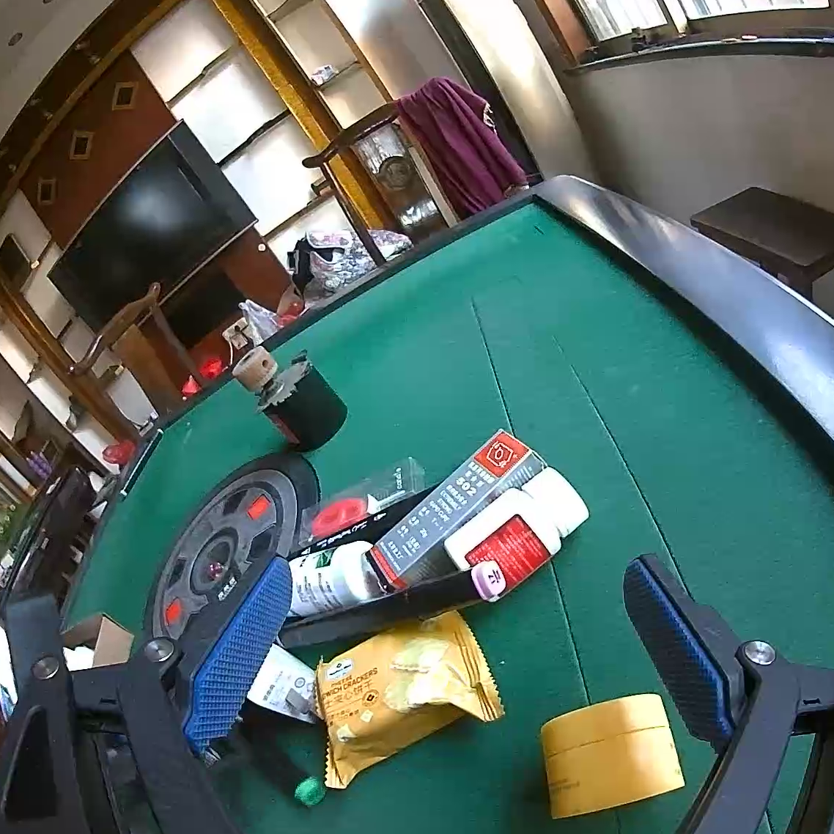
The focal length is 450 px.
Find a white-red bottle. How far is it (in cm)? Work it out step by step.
Pixel: (519, 532)
Opposite edges: (495, 501), (544, 563)
Size in pixels = sqrt((544 - 495)**2 + (563 - 501)**2) = 79 px
Actual size ~ 3.2 cm
Depth = focal length * actual size / size in pixels = 450 * 3.2 / 79 = 18.2 cm
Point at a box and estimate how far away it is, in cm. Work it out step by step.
Pixel: (409, 555)
Opposite edges: (386, 583), (531, 450)
Size in pixels = sqrt((531 - 386)**2 + (583 - 450)**2) = 197 px
Actual size ~ 8.9 cm
Depth = focal length * actual size / size in pixels = 450 * 8.9 / 197 = 20.3 cm
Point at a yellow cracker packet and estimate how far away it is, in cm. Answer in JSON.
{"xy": [412, 677], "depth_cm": 15.3}
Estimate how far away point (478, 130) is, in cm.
93.7
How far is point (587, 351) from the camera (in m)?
0.278
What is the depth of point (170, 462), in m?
0.560
